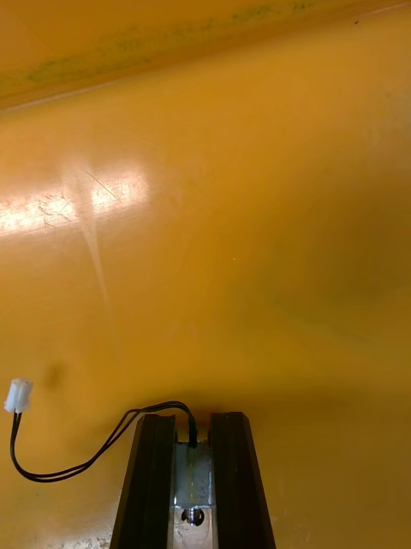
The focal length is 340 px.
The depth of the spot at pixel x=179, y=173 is 4 in.
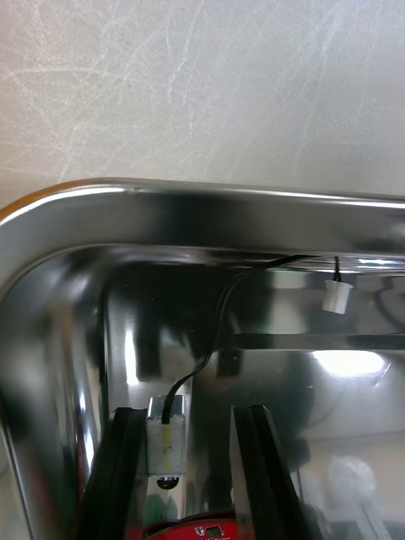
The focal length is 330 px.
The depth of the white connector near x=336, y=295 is 4 in.
